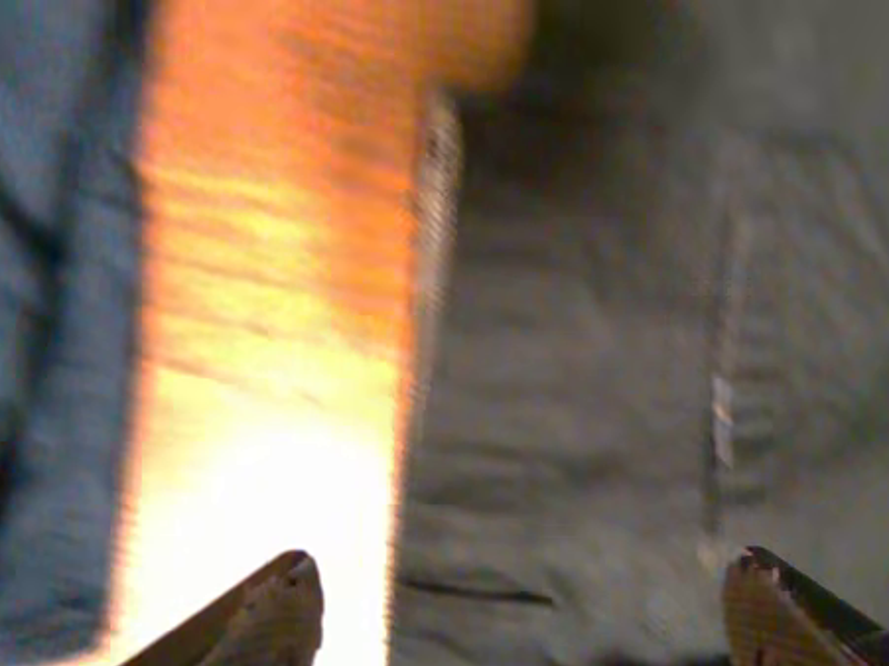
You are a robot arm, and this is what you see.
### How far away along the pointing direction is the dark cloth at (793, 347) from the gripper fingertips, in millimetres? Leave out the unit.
146

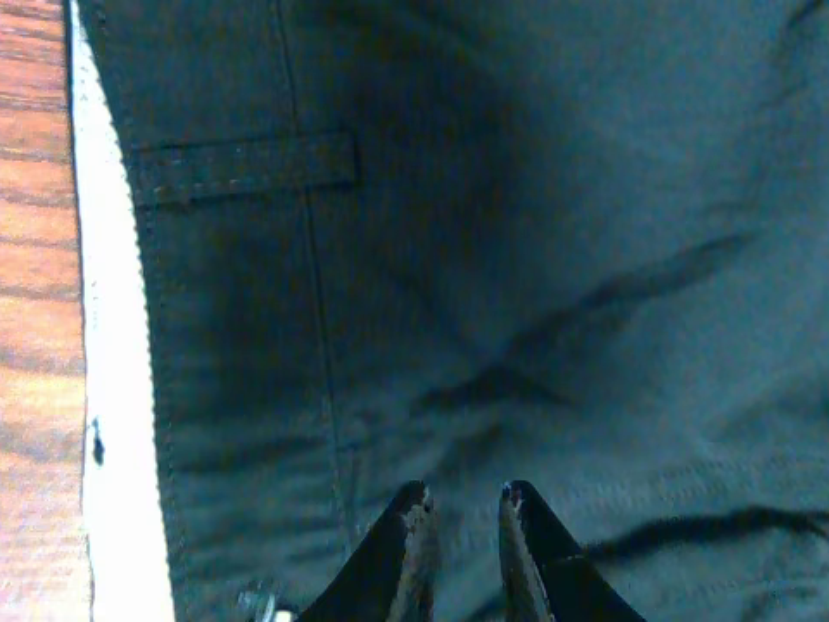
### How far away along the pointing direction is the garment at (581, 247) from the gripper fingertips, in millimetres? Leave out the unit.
81

